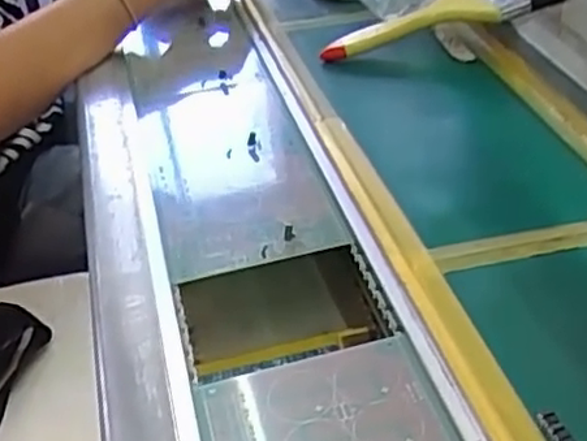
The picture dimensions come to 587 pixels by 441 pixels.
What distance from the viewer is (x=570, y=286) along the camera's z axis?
1.510ft

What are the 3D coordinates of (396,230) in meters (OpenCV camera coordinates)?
(0.066, 0.007, 0.502)

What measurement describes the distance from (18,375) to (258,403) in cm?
40.1

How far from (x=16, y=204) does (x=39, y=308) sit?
194mm

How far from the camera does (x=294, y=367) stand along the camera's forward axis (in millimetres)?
438

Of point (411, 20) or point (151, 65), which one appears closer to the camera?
point (411, 20)

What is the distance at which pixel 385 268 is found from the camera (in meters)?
0.489

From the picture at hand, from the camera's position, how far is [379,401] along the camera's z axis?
41.2 cm

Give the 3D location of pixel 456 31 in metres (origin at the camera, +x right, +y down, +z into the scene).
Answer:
(0.146, -0.169, 0.709)

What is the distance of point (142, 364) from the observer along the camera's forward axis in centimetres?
43.2

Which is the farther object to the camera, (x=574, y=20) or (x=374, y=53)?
(x=574, y=20)

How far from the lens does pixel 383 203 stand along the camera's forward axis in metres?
0.531

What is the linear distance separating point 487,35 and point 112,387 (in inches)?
17.84

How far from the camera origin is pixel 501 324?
0.444 metres

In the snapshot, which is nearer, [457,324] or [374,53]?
[457,324]

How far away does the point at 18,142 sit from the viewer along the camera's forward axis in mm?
974

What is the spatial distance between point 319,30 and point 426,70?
4.62 inches

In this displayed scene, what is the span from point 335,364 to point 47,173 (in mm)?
631

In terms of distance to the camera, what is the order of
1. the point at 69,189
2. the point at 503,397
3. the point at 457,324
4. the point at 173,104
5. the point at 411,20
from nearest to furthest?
the point at 503,397, the point at 457,324, the point at 411,20, the point at 173,104, the point at 69,189

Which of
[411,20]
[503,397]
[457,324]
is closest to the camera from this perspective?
[503,397]

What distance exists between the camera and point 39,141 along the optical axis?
99.7 cm

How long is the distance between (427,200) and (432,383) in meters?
0.163

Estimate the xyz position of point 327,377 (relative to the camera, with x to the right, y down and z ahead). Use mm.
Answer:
(19, 86, 429)
